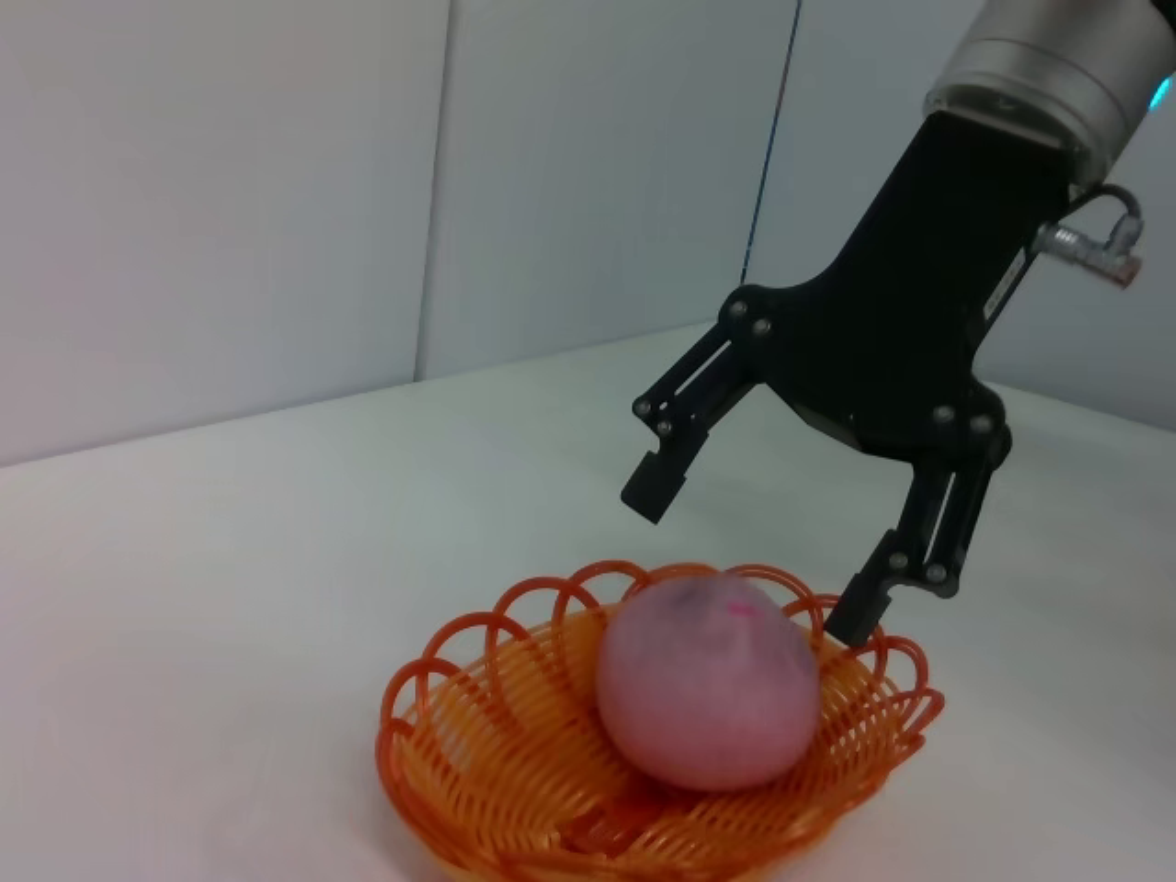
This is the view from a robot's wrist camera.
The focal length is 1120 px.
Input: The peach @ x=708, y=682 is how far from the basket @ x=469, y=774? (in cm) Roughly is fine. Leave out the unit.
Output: 7
